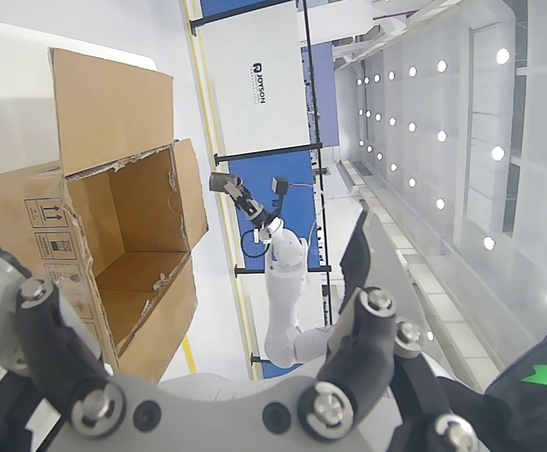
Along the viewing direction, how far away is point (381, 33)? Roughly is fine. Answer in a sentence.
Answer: From the viewpoint of this photo, point (381, 33) is 618 centimeters away.
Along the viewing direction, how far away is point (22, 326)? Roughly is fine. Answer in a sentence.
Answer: From the viewpoint of this photo, point (22, 326) is 7 centimeters away.
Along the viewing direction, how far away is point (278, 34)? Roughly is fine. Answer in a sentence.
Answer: From the viewpoint of this photo, point (278, 34) is 276 centimeters away.
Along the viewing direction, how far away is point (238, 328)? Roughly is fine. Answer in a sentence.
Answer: From the viewpoint of this photo, point (238, 328) is 385 centimeters away.
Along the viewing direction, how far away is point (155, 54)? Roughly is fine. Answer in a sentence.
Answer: From the viewpoint of this photo, point (155, 54) is 204 centimeters away.
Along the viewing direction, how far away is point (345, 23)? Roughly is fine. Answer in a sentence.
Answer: From the viewpoint of this photo, point (345, 23) is 498 centimeters away.
